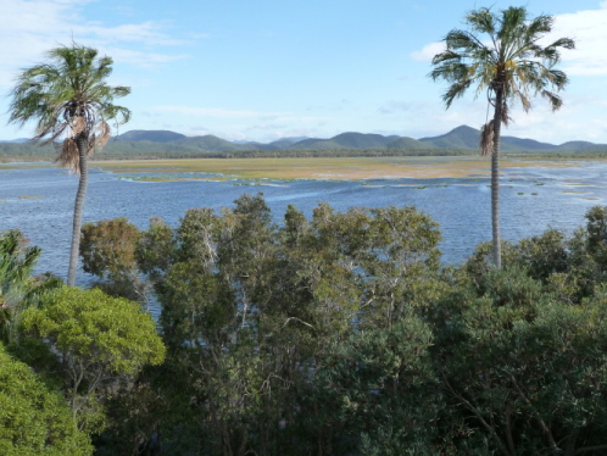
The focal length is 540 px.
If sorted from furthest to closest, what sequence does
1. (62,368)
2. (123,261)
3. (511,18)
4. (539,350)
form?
(123,261), (511,18), (62,368), (539,350)

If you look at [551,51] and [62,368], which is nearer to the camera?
[62,368]

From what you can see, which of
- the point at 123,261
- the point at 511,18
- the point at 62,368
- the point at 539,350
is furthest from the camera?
the point at 123,261

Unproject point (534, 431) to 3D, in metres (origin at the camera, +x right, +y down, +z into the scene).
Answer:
(5.34, 4.69, 12.40)

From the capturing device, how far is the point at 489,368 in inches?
456

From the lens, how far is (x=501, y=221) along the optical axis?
58808mm

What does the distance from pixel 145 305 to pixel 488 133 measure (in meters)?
16.9

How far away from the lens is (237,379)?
44.8ft

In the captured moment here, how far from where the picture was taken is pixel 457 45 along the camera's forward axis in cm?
1696

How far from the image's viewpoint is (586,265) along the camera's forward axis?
1659 centimetres

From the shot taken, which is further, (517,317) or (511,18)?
(511,18)

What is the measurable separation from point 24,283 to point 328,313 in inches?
340

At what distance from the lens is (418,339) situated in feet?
39.0

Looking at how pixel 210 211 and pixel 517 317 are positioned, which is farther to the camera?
pixel 210 211

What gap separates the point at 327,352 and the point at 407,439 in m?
3.19

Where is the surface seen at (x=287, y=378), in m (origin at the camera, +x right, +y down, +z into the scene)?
(-0.49, 4.53, 16.28)

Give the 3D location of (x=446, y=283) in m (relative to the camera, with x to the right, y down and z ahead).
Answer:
(4.29, 1.66, 16.07)

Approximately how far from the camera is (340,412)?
39.6 ft

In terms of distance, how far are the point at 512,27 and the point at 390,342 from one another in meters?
10.5

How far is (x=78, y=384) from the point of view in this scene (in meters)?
13.4

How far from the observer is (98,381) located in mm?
12941

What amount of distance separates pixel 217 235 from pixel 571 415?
10.1 metres

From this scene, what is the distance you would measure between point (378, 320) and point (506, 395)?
4452 mm
